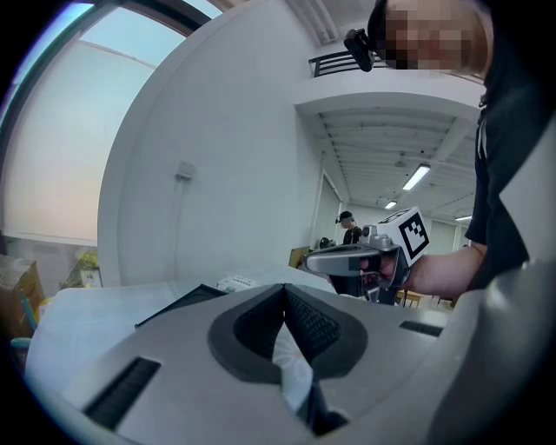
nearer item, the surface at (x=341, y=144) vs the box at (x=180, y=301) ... box at (x=180, y=301)
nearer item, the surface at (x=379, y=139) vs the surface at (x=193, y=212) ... surface at (x=193, y=212)
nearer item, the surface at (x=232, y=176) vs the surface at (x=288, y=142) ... surface at (x=232, y=176)
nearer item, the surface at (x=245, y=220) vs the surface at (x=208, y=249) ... surface at (x=208, y=249)
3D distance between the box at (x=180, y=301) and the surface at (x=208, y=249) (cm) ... 49.1
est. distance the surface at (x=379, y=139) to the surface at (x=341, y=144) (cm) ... 63.8
